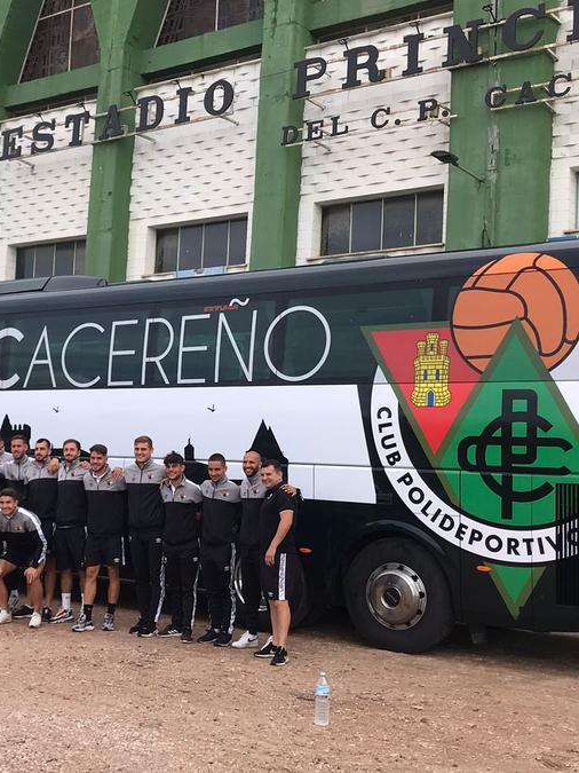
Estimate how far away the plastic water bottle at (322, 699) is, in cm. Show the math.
Opposite edges: (322, 672), (321, 726)
Real span ≈ 32.8 cm
Span in pixels = √((322 - 321)² + (726 - 672)²) = 54 px
Focal length ≈ 1010 px
Depth = focal length × real span / span in pixels = 1010 × 32.8 / 54 = 613.5 cm
